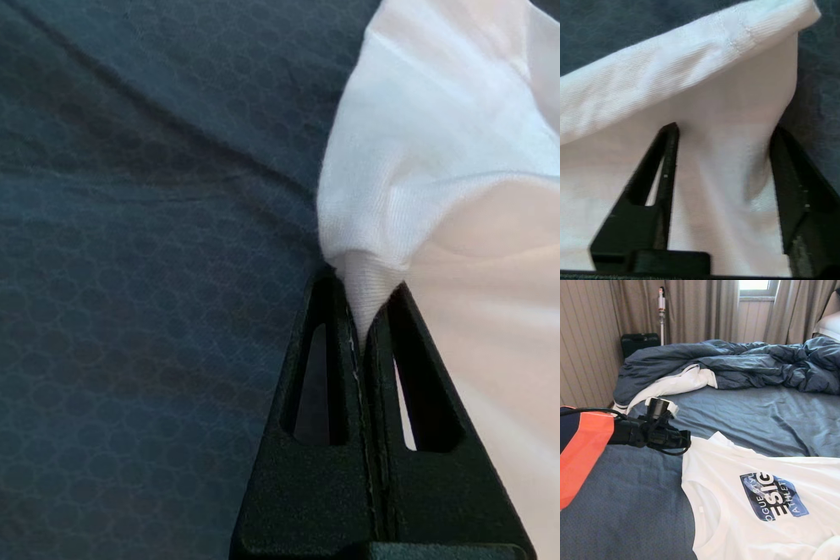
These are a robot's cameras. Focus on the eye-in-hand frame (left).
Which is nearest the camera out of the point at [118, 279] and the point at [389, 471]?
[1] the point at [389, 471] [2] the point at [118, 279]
1
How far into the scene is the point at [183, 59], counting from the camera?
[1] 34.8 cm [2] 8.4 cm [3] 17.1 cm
3
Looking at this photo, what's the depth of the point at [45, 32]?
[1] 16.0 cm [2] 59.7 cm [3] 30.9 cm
1
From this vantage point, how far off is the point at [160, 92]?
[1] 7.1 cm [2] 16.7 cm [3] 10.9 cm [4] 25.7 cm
2
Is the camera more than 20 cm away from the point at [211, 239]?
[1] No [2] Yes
1
